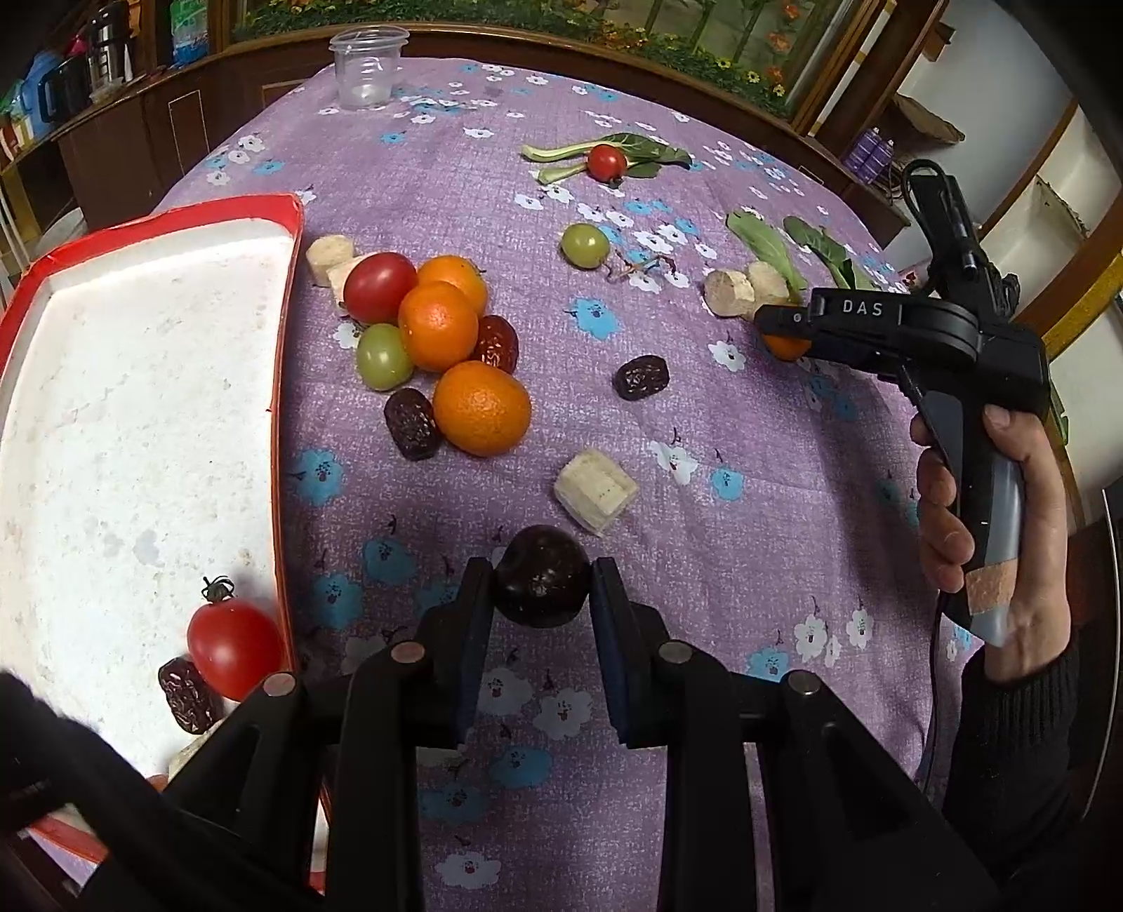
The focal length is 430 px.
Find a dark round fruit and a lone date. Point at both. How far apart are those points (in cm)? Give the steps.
Dark round fruit: at (540, 589), depth ≈ 10.7 cm
Lone date: at (641, 377), depth ≈ 19.1 cm
Difference across the image ≈ 8.4 cm
Depth difference = 19.1 - 10.7 = 8.4 cm
Distance = √(difference across the image² + depth difference²) = √(8.4² + 8.4²) = 11.9 cm
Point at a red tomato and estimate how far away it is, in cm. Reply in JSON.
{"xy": [234, 648], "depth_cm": 9.2}
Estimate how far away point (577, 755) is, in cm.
12.7
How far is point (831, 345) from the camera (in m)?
0.220
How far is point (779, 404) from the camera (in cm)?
22.8
